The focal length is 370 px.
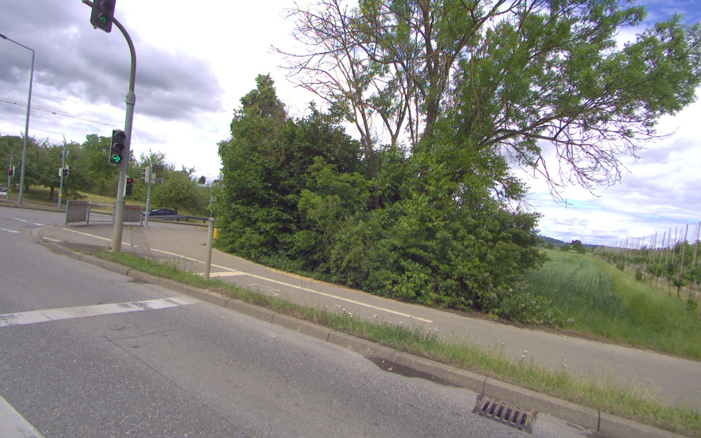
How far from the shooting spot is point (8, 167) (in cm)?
3606

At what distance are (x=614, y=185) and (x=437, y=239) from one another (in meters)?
4.84

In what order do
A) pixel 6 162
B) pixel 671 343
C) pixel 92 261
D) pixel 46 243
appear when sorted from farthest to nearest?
pixel 6 162, pixel 46 243, pixel 671 343, pixel 92 261

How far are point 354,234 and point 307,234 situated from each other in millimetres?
1713

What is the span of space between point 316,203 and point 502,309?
5.77 m

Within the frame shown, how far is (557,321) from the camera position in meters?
9.57

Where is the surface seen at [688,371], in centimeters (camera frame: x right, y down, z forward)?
(663, 288, 726)

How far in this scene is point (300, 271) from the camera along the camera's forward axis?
11927 millimetres

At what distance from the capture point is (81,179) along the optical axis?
40.2 metres

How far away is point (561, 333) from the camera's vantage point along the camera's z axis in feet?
29.5

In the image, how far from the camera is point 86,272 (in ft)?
24.5

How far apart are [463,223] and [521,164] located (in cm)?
438

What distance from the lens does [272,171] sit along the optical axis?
1386 centimetres

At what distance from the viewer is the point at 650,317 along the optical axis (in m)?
12.5

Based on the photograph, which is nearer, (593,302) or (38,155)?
(593,302)

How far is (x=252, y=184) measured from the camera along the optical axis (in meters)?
13.2

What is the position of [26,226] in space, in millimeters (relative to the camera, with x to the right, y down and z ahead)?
(-12681, 307, 14434)

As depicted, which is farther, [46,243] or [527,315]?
[46,243]

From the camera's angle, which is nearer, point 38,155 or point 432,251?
point 432,251

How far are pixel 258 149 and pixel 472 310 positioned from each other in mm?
10257

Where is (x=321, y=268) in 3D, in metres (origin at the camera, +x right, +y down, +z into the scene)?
(-0.92, 1.50, 11.68)

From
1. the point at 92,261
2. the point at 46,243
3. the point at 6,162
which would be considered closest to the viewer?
the point at 92,261

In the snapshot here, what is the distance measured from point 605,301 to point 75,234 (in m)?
20.7
